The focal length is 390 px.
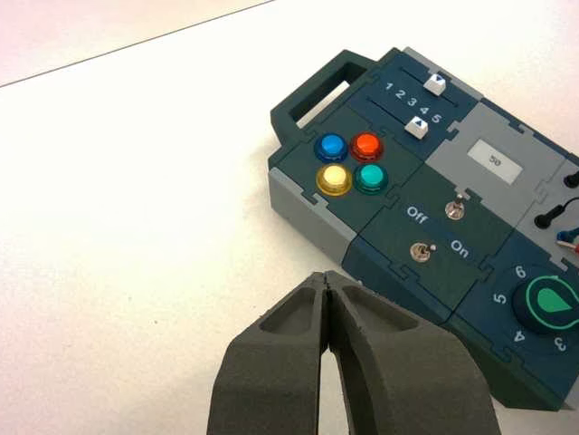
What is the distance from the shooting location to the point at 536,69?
1.752 feet

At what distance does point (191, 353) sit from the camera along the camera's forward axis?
1.309 ft

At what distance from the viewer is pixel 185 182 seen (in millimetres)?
464

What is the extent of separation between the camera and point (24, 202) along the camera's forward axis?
17.93 inches

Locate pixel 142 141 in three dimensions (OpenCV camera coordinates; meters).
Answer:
(-0.180, -0.093, 0.485)

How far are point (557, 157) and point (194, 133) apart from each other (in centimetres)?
40.0

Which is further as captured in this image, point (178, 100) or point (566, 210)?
point (178, 100)

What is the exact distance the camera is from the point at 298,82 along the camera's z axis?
1.698 feet

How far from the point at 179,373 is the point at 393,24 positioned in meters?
0.537

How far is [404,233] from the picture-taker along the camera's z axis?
34.9cm

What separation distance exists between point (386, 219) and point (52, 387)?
366mm

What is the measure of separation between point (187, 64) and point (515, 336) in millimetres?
493

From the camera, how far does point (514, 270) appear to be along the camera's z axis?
33.4cm

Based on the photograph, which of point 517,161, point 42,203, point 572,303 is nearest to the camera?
point 572,303

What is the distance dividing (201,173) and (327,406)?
0.290 meters

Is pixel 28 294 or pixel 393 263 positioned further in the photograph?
pixel 28 294

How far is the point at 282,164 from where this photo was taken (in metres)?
0.380

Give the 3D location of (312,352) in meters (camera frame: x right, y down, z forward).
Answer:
(0.005, 0.028, 0.079)

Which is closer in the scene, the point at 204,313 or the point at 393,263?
the point at 393,263

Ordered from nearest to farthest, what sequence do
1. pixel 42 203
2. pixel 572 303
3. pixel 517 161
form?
pixel 572 303 < pixel 517 161 < pixel 42 203

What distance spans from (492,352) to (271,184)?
0.244 metres

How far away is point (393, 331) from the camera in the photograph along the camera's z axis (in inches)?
3.45

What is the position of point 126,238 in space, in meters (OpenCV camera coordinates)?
(-0.181, 0.024, 0.439)
